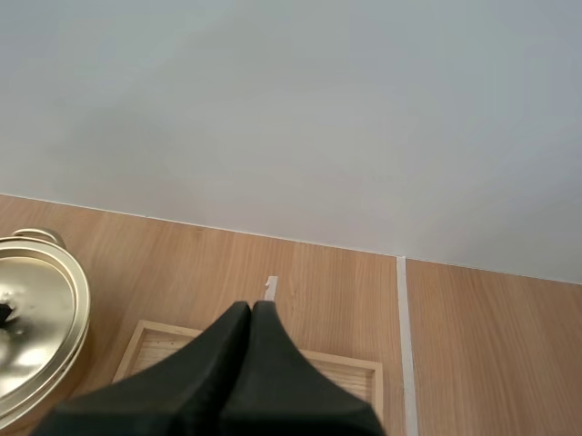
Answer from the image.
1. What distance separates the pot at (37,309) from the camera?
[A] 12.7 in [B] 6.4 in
A
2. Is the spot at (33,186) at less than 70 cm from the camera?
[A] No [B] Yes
B
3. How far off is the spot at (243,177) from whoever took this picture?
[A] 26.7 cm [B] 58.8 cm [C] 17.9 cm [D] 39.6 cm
D
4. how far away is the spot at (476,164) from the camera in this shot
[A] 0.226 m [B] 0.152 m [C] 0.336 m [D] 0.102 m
C
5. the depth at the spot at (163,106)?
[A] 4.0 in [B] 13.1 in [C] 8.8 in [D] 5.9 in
B
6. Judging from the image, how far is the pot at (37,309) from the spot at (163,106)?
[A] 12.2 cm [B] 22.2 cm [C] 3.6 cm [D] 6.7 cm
B
